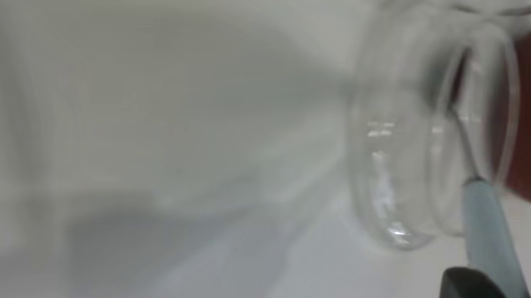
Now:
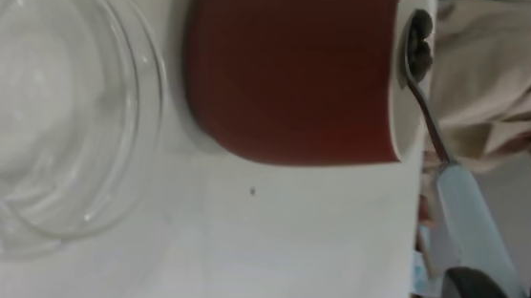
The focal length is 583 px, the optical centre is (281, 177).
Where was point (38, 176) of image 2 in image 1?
[412, 186]
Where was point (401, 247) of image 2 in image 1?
out of view
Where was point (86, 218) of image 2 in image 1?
[428, 229]
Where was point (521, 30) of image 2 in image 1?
out of view
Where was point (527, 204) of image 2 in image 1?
out of view
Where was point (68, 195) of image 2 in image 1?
[422, 207]
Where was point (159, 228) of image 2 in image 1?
[462, 253]
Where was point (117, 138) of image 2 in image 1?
[452, 165]
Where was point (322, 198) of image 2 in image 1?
out of view
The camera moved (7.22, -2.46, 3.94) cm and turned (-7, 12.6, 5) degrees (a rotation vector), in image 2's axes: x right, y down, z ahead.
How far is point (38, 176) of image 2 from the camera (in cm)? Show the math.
Same point in image 1: (412, 186)
Lens distortion: small
Without the rotation = (412, 186) rotated by (7, -12.6, -5) degrees = (279, 109)
Disparity in x = 279 - 38 = 241 px
Pixels from centre = 279 - 281 = -2 px
Depth = (focal length * move right - pixels from centre * move ahead) / disparity = (583 * 7.22 - (-2) * 3.94) / 241 = (4209.26 - (-7.88)) / 241 = 4217.14 / 241 = 17.5 cm
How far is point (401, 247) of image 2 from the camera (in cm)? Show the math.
Same point in image 1: out of view, so can't triangulate
Estimated depth ~ 71.0 cm
